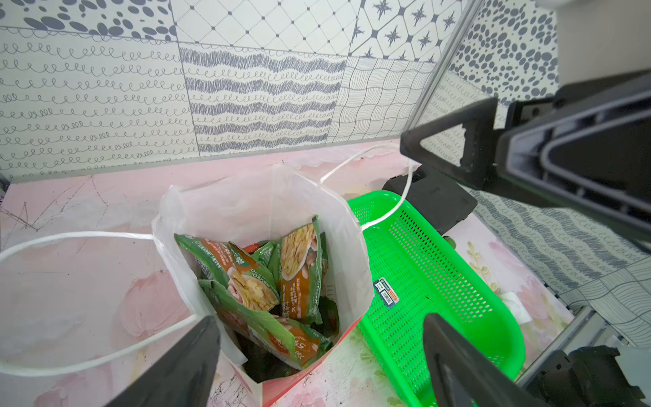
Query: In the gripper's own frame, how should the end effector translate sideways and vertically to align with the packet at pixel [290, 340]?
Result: left by 2.2cm; down by 7.2cm
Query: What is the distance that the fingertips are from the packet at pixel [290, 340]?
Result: ~8.6cm
